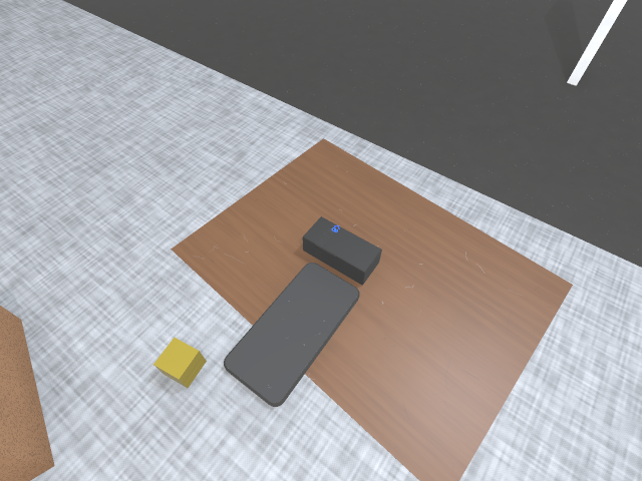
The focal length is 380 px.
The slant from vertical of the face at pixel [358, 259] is 90 deg.
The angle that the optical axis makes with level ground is 54 deg.
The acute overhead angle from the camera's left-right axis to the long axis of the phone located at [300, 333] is 55 deg.
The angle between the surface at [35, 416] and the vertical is 0 deg.
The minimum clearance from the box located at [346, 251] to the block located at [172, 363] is 155 mm.
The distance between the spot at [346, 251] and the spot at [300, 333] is 98 mm.
